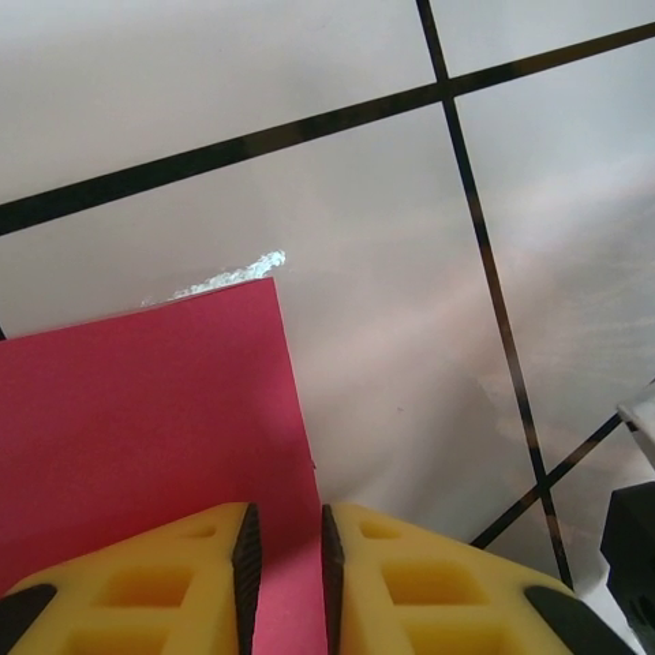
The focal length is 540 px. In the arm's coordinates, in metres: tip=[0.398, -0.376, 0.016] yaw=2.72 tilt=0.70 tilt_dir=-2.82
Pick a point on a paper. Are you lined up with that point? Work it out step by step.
Paper: pixel (3, 460)
Going straight down, the gripper lands at: (280, 521)
Offset right in the image ~ -0.045 m
Offset up in the image ~ 0.016 m
Image right, in the arm's axes = (cos(yaw), sin(yaw)) = (cos(2.72), sin(2.72)) = (-0.912, 0.409)
Image up, in the arm's axes = (-sin(yaw), cos(yaw)) = (-0.409, -0.912)
Move = offset right * image right + offset up * image up = -0.045 * (-0.912, 0.409) + 0.016 * (-0.409, -0.912) = (0.034, -0.033) m
New position = tip + move = (0.398, -0.376) + (0.034, -0.033) = (0.432, -0.409) m
Distance to move = sqrt(0.034**2 + (-0.033)**2) = 0.047 m
Lined up (within 0.02 m)? 0.047 >= 0.02, so no
